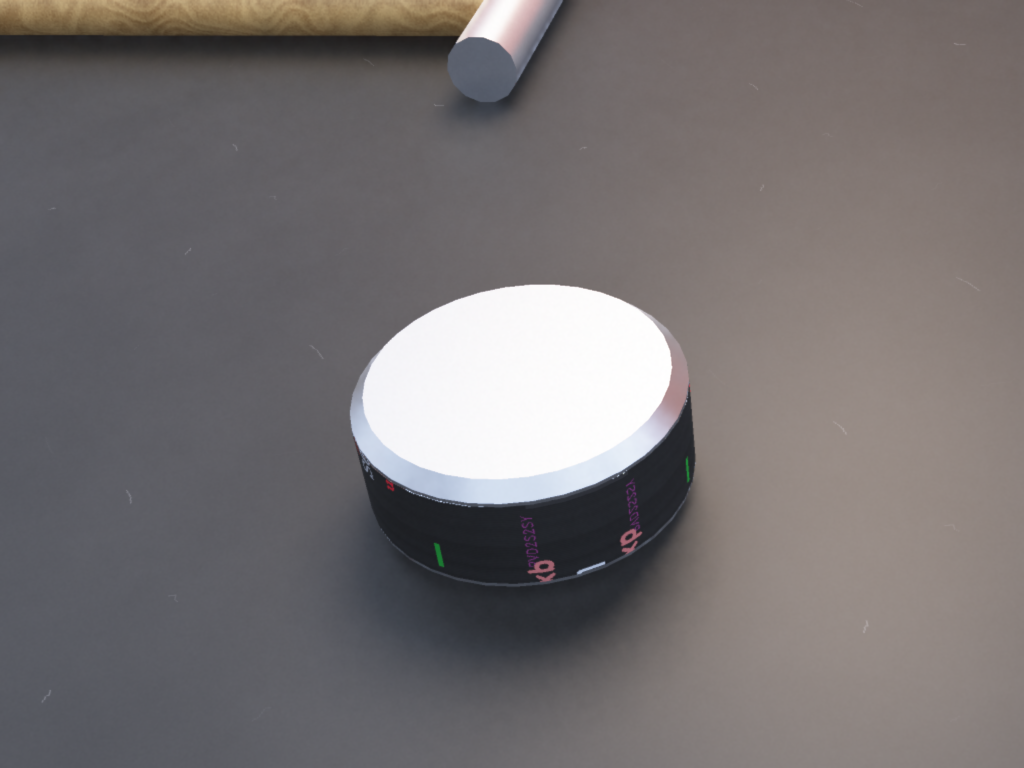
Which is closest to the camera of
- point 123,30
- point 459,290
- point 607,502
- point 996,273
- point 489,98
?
point 607,502

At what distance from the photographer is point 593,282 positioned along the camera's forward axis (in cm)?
46.5

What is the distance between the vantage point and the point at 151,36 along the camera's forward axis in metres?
0.656

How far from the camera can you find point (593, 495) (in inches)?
13.73

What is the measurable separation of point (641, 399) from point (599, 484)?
0.086 feet

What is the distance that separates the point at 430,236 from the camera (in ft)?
1.635

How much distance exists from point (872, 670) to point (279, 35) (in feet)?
1.320

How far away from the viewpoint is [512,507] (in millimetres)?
347

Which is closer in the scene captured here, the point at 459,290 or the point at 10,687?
the point at 10,687

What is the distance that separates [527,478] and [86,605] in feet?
0.400

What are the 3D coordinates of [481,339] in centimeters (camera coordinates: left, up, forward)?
(0.8, 1.1, 39.0)

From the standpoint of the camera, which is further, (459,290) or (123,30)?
(123,30)

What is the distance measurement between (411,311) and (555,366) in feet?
0.328

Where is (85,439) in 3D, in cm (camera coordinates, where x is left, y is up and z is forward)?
(12.3, -1.6, 43.7)

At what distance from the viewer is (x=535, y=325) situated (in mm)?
392

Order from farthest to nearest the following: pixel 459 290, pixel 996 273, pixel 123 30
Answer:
pixel 123 30
pixel 459 290
pixel 996 273

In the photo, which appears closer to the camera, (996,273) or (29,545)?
(29,545)

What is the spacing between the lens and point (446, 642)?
14.05 inches

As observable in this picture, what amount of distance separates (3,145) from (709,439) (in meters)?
0.333

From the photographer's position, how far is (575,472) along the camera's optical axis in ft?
1.138

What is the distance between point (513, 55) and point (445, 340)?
0.196 meters

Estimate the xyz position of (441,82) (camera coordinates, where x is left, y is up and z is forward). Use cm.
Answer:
(2.7, 11.6, 58.5)

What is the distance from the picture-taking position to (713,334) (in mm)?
436
